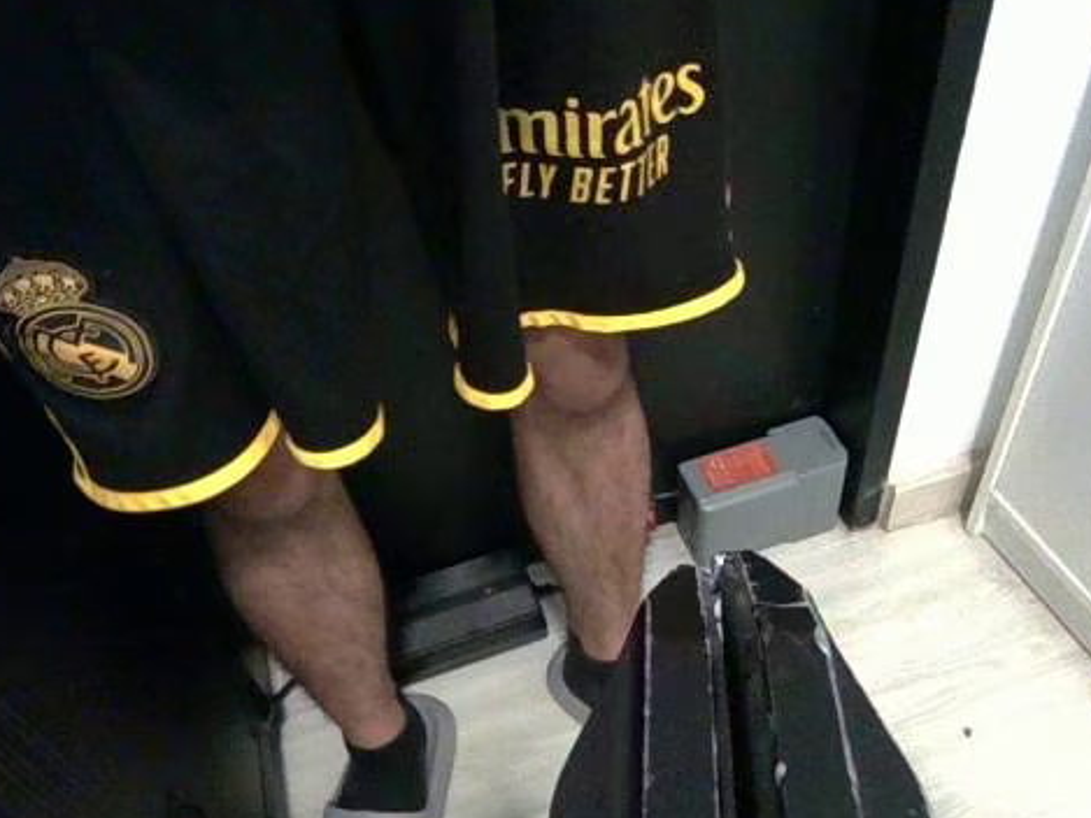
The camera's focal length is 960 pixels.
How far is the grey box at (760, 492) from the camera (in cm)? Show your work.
True span ≈ 18.9 cm
Opposite edges: (677, 520), (844, 465)
Apparent span = sqrt((844 - 677)^2 + (520 - 465)^2) = 176 px
Distance from the camera = focal length * true span / apparent span = 960 * 18.9 / 176 = 103.1 cm
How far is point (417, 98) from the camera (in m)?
0.39
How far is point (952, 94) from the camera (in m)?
0.72
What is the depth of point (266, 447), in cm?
45.8
